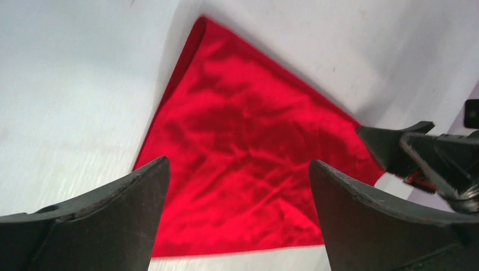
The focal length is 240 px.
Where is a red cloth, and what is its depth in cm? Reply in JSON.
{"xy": [245, 124], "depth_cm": 24.9}
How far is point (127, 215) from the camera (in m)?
0.095
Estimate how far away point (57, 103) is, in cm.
15.6
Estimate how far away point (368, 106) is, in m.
0.370
